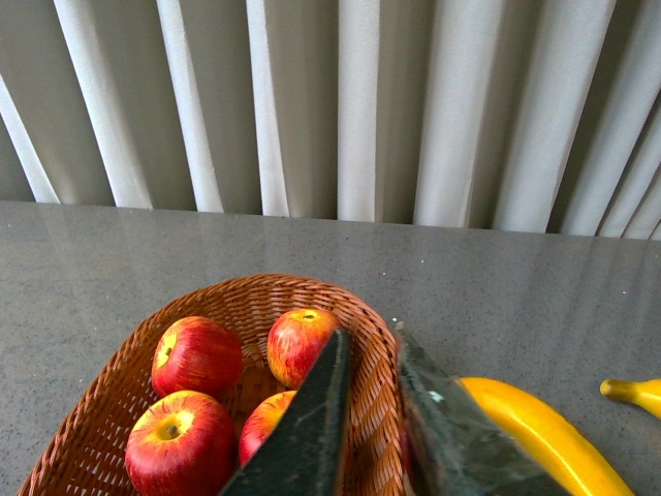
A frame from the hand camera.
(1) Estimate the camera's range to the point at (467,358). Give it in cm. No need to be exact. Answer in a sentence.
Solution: The point at (467,358) is at a depth of 43 cm.
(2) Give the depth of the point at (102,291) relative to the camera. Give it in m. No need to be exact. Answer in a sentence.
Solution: The point at (102,291) is at a depth of 0.54 m.
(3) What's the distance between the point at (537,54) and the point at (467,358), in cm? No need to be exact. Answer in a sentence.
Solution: The Euclidean distance from the point at (537,54) to the point at (467,358) measures 42 cm.
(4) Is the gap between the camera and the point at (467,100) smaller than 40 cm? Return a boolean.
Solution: false
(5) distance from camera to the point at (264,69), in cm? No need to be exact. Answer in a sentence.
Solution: Relative to the camera, the point at (264,69) sits at a depth of 57 cm.
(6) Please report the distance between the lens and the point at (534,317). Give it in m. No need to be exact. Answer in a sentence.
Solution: The distance from the camera to the point at (534,317) is 0.49 m.
